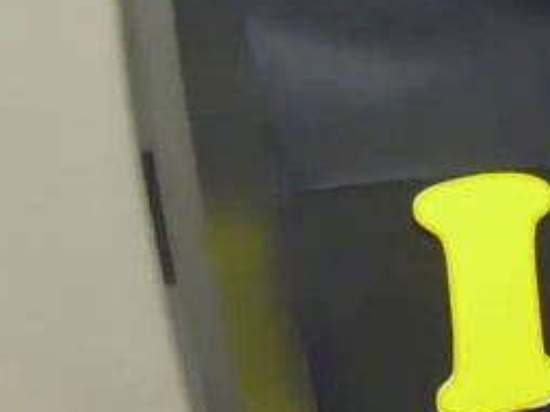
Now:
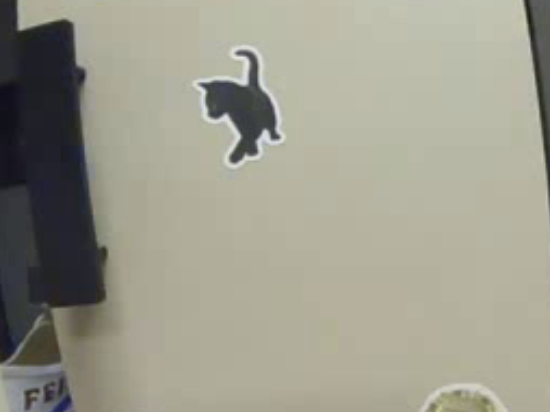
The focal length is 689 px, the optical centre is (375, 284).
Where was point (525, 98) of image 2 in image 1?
[175, 360]
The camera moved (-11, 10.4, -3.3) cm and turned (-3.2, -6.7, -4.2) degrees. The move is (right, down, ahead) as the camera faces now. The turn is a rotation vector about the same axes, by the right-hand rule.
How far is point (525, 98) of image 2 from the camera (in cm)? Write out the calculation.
Same point in image 1: (175, 360)
Lens distortion: too large to triangulate
Estimated depth ~ 28.4 cm
